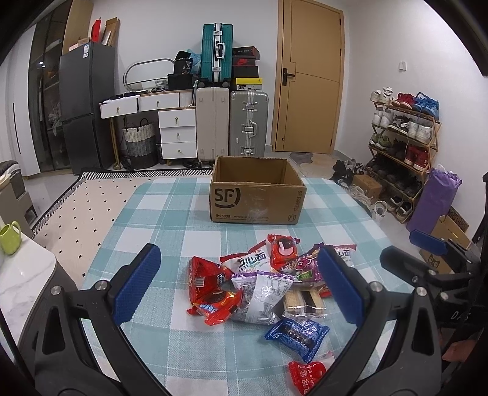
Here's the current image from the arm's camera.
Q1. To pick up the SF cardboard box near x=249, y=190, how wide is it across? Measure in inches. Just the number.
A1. 9.3

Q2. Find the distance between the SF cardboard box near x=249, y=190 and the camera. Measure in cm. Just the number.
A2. 45.3

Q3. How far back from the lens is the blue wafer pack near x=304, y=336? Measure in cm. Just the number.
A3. 20.6

